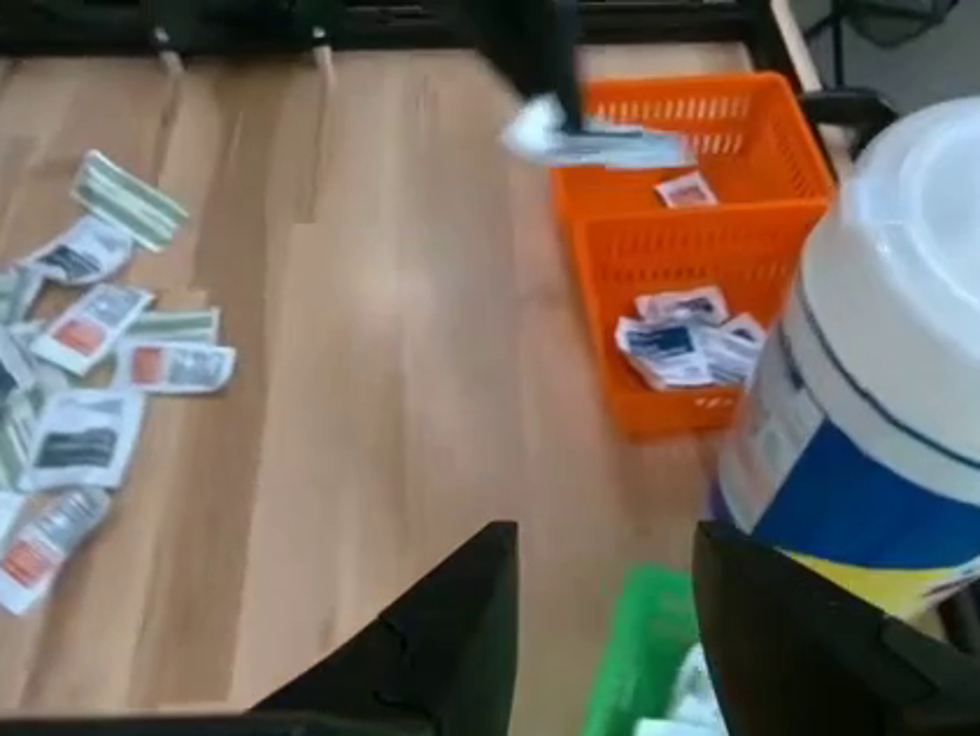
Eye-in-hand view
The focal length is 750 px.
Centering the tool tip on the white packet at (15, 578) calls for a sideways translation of 253 millimetres to the left.
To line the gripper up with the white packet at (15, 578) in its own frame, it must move 134 millimetres down.
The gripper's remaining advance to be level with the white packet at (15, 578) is 197 millimetres.
